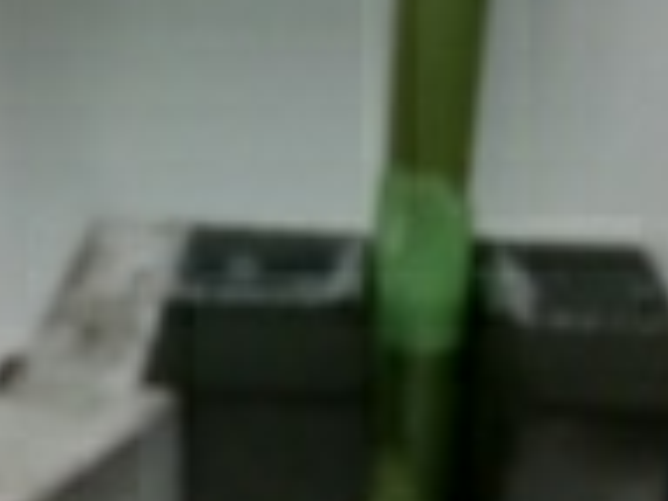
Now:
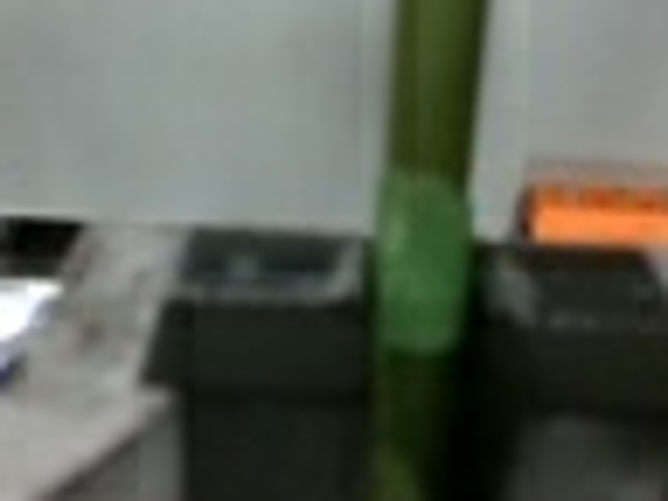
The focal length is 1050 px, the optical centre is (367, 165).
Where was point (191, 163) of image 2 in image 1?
out of view
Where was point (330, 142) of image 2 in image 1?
out of view
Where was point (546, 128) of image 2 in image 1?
out of view
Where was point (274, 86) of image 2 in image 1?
out of view
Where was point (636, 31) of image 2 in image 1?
out of view
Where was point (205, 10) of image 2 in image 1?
out of view
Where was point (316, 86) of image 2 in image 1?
out of view
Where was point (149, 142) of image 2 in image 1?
out of view
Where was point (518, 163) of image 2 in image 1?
out of view
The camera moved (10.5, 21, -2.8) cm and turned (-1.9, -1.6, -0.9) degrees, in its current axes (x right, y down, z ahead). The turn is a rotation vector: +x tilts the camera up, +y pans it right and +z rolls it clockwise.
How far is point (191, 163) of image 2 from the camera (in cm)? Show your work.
In image 1: out of view, so can't triangulate
Estimated depth ≈ 34.6 cm
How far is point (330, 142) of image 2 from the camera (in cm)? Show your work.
In image 1: out of view, so can't triangulate
Estimated depth ≈ 34.3 cm
